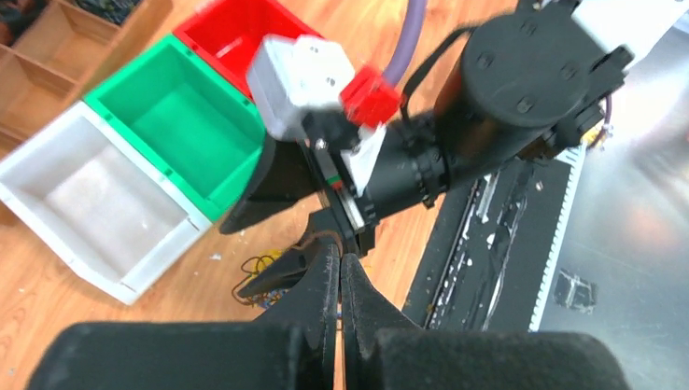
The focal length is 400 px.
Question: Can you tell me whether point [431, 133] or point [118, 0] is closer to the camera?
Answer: point [431, 133]

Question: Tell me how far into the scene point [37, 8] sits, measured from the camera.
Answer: approximately 47.2 cm

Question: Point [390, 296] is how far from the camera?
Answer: approximately 48.4 cm

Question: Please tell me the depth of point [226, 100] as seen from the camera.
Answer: approximately 46.6 cm

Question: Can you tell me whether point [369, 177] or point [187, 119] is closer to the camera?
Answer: point [369, 177]

